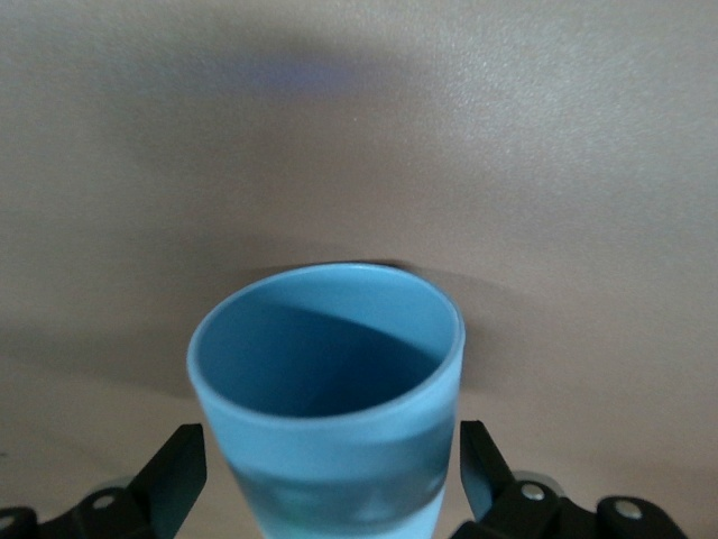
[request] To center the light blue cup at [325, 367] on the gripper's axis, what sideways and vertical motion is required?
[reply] 0.3 cm to the left, 2.2 cm up
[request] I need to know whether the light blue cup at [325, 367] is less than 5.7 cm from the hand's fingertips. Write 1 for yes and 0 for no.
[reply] 1
